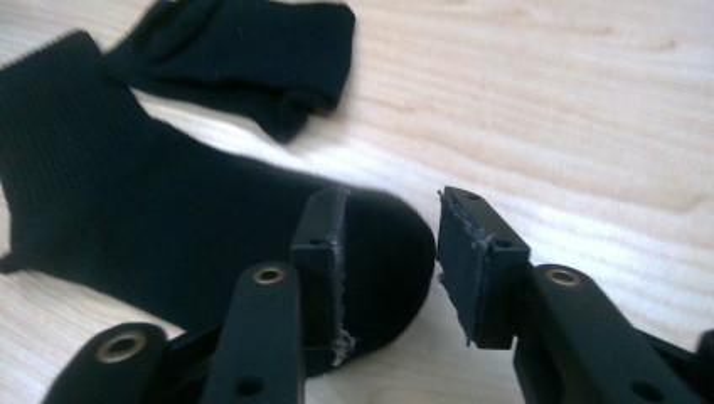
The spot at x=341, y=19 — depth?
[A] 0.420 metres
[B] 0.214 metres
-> B
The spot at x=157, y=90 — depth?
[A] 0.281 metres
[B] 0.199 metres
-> B
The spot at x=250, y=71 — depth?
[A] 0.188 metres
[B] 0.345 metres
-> A
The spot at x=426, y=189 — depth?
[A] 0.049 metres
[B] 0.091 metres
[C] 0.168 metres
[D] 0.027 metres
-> C
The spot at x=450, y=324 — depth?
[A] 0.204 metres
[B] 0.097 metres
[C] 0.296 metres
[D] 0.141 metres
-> D
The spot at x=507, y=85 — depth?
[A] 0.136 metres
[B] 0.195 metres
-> B
